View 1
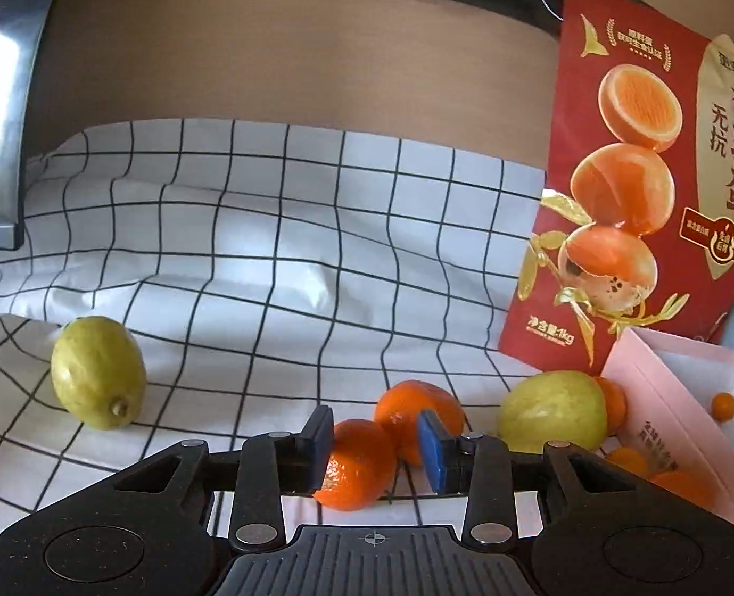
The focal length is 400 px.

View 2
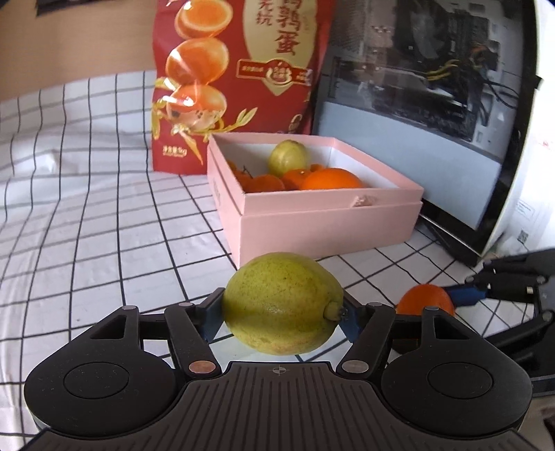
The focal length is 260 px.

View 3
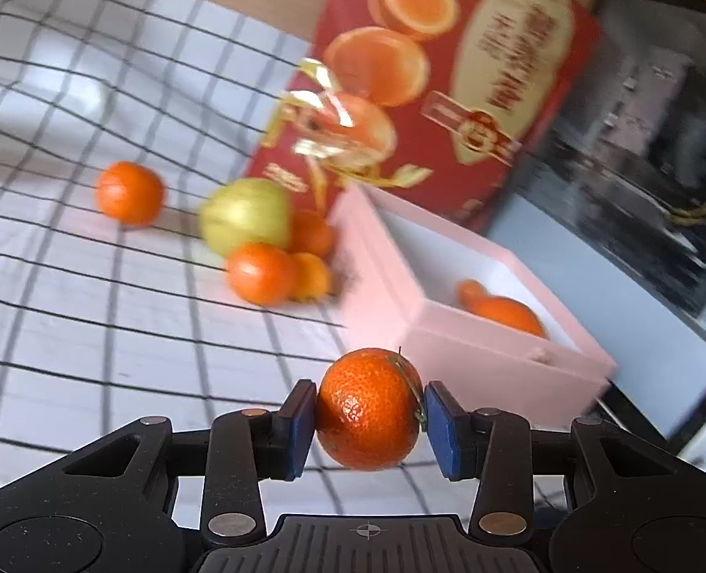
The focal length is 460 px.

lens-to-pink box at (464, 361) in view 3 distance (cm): 26.6
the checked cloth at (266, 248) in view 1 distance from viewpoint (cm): 27.5
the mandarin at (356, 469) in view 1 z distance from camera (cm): 15.6
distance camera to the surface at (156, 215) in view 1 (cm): 27.0
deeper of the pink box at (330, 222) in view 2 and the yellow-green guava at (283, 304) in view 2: pink box
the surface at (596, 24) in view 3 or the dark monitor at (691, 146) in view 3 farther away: surface at (596, 24) in view 3
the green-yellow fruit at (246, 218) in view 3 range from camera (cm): 28.9
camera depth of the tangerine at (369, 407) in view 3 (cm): 13.5
